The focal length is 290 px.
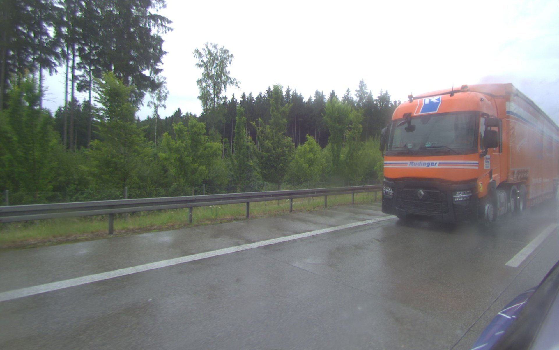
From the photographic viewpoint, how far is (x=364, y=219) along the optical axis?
29.5ft

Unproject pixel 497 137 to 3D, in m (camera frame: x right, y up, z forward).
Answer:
(5.83, 0.87, 7.59)

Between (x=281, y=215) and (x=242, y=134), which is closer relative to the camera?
(x=281, y=215)

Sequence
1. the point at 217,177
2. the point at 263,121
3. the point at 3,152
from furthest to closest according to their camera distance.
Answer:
the point at 217,177, the point at 263,121, the point at 3,152

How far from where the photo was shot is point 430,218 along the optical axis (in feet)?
24.7

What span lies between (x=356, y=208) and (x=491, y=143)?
18.0 feet

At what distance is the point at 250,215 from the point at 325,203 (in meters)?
4.50

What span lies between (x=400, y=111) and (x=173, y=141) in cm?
820

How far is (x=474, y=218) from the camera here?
6.73 m

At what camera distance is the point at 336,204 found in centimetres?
1430

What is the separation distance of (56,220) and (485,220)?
9.56 metres

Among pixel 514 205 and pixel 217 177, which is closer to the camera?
pixel 514 205

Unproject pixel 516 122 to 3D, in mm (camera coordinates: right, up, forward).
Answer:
(7099, 1390, 8527)

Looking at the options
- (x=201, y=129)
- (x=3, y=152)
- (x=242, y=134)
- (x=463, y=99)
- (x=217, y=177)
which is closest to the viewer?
(x=463, y=99)

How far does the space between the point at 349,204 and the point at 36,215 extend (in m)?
11.2

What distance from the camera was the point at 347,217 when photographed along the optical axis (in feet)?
30.9

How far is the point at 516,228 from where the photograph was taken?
7.79m

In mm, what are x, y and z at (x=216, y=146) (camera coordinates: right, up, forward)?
(-2511, 1011, 12248)

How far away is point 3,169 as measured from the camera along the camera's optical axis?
818cm

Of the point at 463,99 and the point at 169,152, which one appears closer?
the point at 463,99

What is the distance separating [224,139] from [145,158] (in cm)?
368

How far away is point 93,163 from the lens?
375 inches

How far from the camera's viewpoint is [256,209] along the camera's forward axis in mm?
11681
